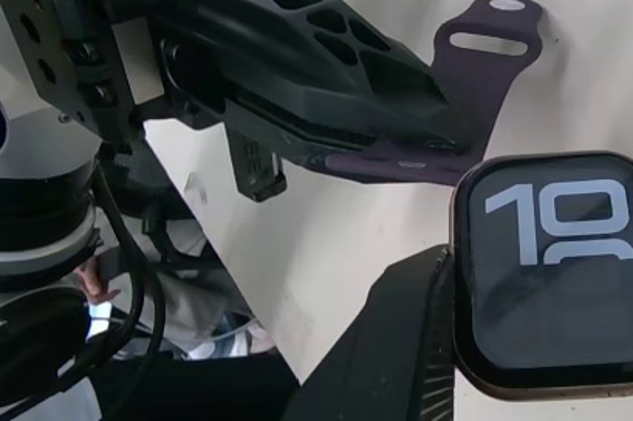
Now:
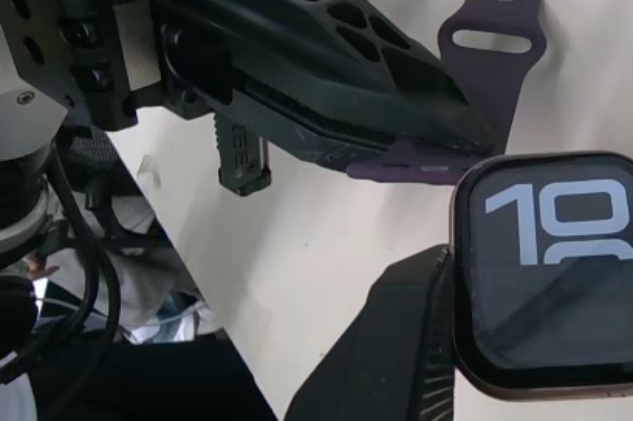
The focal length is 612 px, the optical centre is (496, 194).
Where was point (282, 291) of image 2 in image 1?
[319, 296]
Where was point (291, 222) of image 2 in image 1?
[325, 226]
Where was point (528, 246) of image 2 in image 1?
moved
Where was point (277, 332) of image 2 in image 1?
[316, 336]
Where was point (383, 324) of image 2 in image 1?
on the gripper
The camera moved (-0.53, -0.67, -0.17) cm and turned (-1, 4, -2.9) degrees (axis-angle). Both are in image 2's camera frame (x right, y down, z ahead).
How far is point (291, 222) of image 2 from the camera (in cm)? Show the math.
Same point in image 1: (325, 226)
Lens distortion: small
Without the rotation = (325, 226) rotated by (1, -4, 2.9) degrees = (277, 206)
Disparity in y = 206 - 222 = -16 px
Pixels from centre = 206 - 194 = 12 px
Depth = (focal length * move down - pixels from centre * move ahead) / disparity = (612 * (-0.67) - 12 * (-0.17)) / (-16) = (-410.04 - (-2.04)) / (-16) = -408 / (-16) = 25.5 cm
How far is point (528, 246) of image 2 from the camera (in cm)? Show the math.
Same point in image 1: it moved, so can't triangulate
Estimated depth ≈ 9.3 cm
